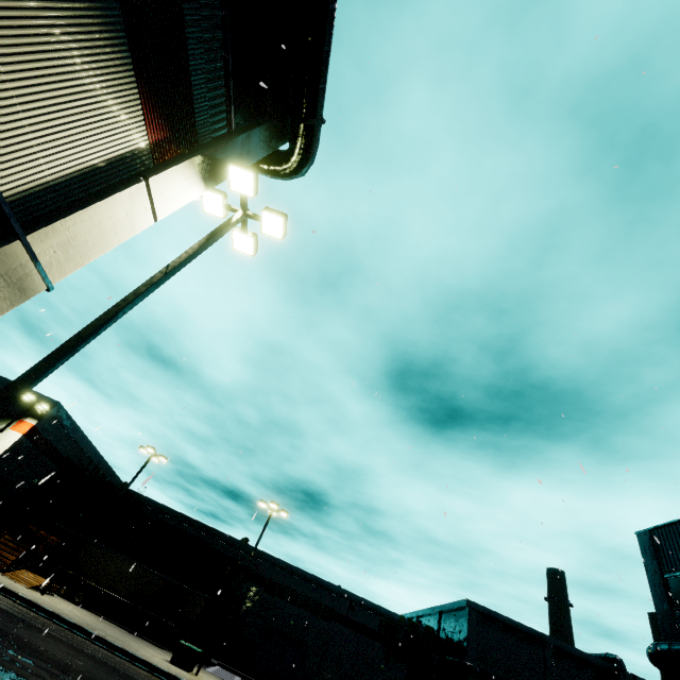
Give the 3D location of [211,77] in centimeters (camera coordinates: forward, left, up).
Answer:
(752, 283, 582)

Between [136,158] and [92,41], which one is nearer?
[92,41]

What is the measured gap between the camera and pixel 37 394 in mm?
30516

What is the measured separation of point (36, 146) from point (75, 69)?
1.27 meters

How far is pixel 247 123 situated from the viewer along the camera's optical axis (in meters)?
9.45

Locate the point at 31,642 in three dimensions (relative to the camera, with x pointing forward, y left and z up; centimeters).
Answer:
(1182, 1073, -1051)

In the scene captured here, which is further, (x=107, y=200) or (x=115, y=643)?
(x=115, y=643)

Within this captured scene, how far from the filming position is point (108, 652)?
16.2m

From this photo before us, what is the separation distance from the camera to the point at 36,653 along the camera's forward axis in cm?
1088

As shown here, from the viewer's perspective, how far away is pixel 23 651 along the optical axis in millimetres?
10492

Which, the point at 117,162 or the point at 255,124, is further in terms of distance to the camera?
the point at 255,124

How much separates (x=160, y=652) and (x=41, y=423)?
20.7 meters

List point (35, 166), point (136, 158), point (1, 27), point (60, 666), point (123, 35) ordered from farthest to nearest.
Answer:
point (60, 666), point (136, 158), point (123, 35), point (35, 166), point (1, 27)

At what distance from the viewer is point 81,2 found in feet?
15.4

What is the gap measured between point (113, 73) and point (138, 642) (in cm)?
3013

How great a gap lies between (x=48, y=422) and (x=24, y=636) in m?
23.8

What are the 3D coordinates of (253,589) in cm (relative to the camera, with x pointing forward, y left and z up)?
(4162, 1060, -3050)

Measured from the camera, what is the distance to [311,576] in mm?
43562

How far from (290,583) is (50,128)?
5080 centimetres

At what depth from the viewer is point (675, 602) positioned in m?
18.3

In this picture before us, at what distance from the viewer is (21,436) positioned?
2811cm

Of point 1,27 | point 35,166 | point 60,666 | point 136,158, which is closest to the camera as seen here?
point 1,27

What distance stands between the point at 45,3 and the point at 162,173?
273cm
